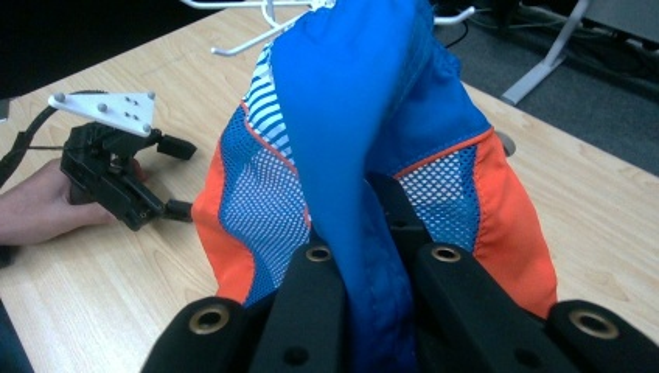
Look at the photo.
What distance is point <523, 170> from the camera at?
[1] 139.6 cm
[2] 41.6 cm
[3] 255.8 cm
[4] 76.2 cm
2
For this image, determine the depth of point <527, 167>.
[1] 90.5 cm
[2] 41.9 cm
2
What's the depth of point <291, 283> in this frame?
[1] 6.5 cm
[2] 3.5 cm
1
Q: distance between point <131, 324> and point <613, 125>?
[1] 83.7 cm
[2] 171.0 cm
2
